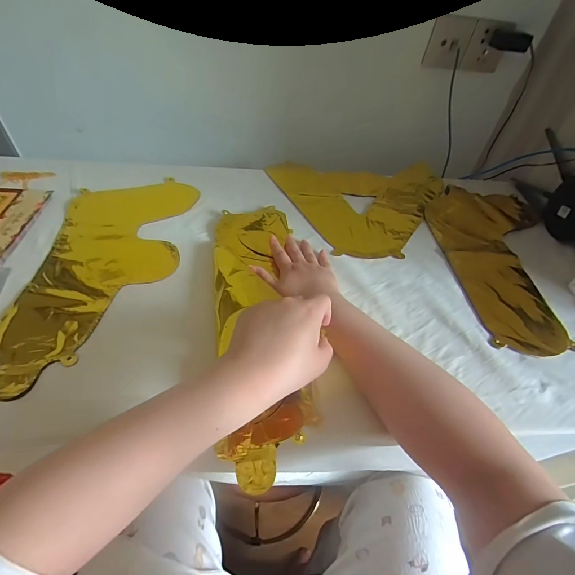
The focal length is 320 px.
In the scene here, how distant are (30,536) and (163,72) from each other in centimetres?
96.6

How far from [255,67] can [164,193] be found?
19.99 inches

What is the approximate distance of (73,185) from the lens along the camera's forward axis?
0.616 m

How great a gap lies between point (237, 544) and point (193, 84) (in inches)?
49.68

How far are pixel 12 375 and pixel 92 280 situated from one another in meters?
0.152

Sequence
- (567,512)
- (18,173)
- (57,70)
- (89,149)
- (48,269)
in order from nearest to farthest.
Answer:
(567,512), (48,269), (18,173), (57,70), (89,149)

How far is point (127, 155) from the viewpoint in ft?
2.976

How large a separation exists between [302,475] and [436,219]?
522 mm

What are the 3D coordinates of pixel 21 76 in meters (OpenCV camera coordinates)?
(-0.631, -0.499, 0.756)

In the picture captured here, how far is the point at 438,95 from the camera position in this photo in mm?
728

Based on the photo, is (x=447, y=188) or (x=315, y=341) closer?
(x=315, y=341)

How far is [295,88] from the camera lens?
88.8 centimetres

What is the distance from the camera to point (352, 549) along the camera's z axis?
0.475m

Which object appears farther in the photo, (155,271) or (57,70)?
(57,70)

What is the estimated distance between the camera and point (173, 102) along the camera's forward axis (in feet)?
2.889

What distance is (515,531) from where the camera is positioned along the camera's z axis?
8.76 inches

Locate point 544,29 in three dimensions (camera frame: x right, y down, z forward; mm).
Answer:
(540, -542, 671)

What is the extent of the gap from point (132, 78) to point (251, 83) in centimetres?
30.6

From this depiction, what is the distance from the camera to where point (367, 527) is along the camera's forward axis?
1.581 feet

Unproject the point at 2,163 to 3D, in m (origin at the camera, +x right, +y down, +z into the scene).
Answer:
(-0.596, -0.260, 0.667)

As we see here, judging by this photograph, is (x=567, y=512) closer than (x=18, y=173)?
Yes

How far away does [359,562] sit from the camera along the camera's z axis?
45.1 centimetres

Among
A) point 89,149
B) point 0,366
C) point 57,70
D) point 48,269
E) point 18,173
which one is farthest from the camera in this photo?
point 89,149
